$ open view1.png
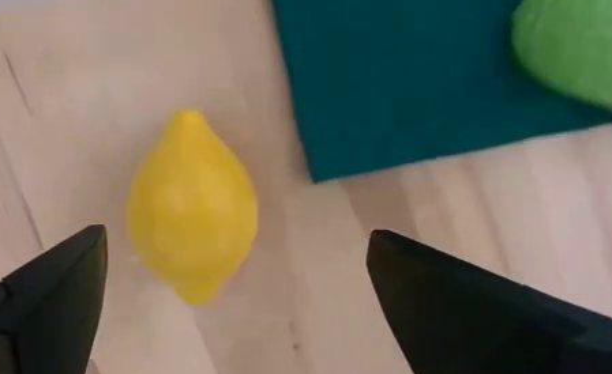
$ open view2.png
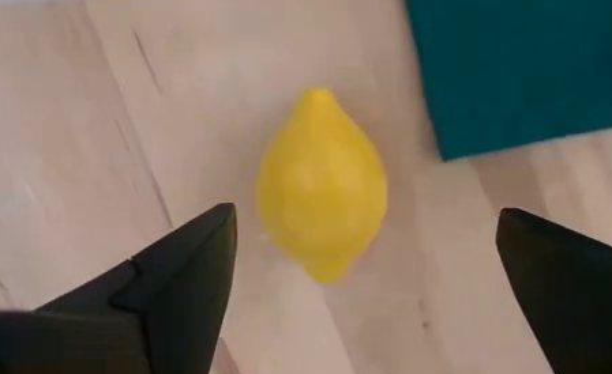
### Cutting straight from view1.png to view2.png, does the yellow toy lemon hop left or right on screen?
Right.

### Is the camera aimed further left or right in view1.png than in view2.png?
Right.

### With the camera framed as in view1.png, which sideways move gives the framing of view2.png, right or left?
Left.

